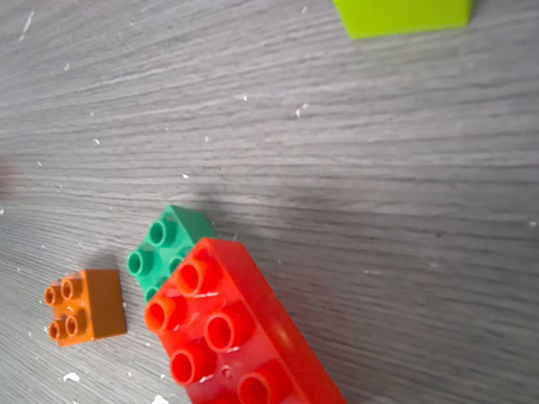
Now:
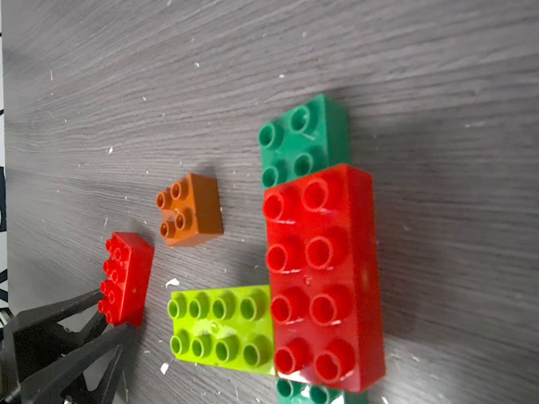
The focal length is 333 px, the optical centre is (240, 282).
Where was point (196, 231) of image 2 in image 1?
[92, 337]
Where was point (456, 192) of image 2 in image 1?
[359, 336]
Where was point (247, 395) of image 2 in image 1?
out of view
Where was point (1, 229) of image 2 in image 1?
out of view
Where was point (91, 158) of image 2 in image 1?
out of view
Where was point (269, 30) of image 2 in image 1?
[172, 125]
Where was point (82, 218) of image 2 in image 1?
out of view
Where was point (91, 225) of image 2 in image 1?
out of view
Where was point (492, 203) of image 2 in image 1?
[392, 355]
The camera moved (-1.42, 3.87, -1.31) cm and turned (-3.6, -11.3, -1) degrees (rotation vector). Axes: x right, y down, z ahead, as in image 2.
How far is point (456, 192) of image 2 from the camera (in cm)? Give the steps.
Match in image 1: (359, 336)
Lens distortion: small
Corrected for the turn = (359, 336) rotated by (3.6, 11.3, 1) degrees = (437, 322)
Parallax in y = 322 − 192 = 130 px
Pixels from centre = 322 − 282 = 40 px
Depth = (focal length × move down − pixels from centre × move ahead) ÷ parallax = (333 × 3.87 − 40 × (-1.31)) ÷ 130 = (1288.71 − (-52.4)) ÷ 130 = 1341.11 ÷ 130 = 10.3 cm
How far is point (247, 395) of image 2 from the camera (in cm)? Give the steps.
Match in image 1: out of view, so can't triangulate
Depth ≈ 18.9 cm
